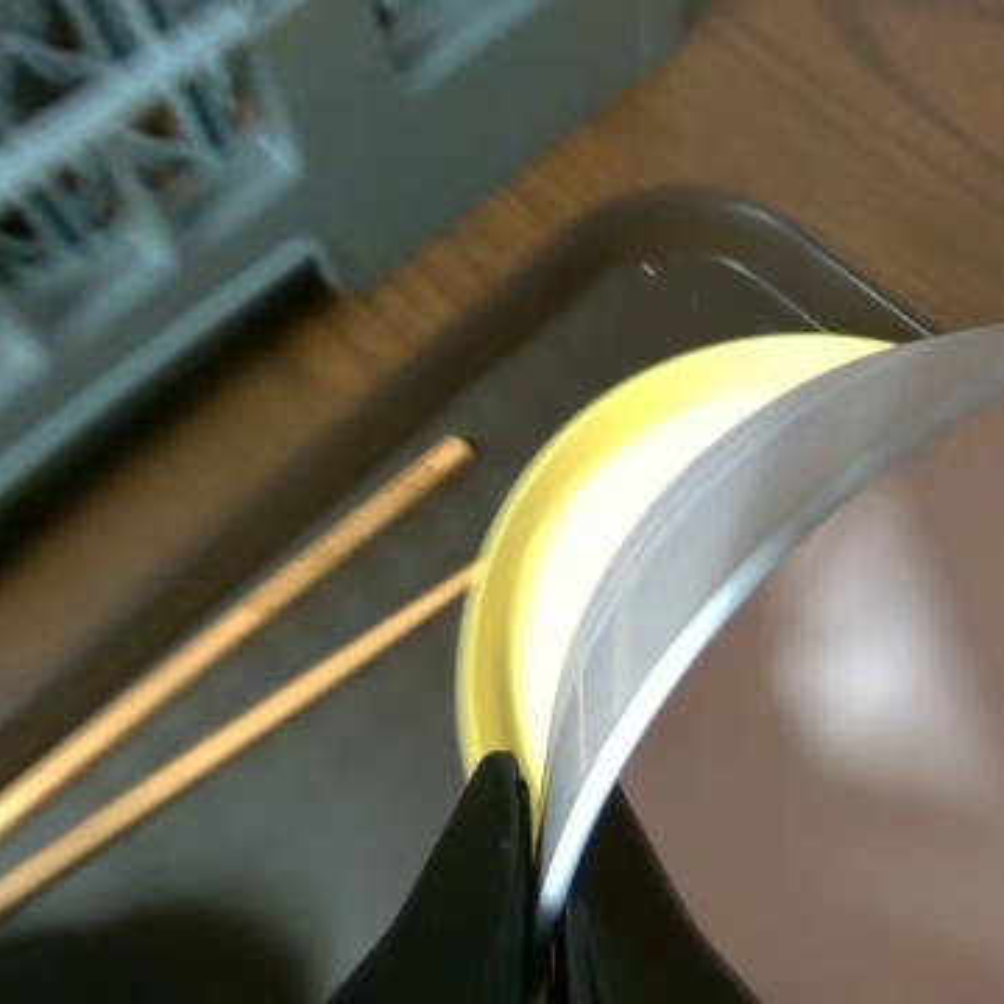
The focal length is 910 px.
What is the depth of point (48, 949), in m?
0.216
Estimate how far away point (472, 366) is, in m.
0.272
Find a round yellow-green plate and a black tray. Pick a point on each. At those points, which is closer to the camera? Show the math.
Round yellow-green plate: at (617, 455), depth ≈ 24.9 cm
Black tray: at (288, 849), depth ≈ 22.3 cm
Depths: 22.3 < 24.9
Closer: black tray
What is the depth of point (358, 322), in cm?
28.1
